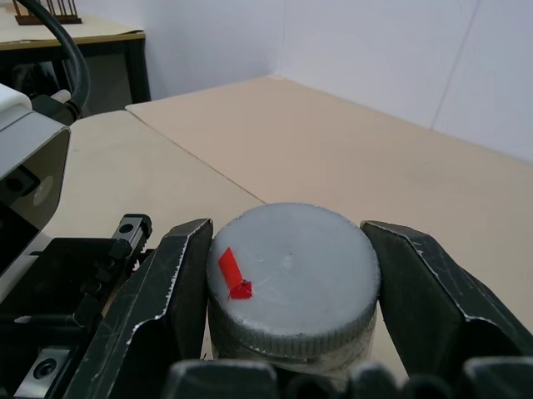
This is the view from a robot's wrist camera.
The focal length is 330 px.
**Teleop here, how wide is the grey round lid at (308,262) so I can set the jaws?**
roughly 0.044 m

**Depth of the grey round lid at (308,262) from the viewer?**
roughly 0.088 m

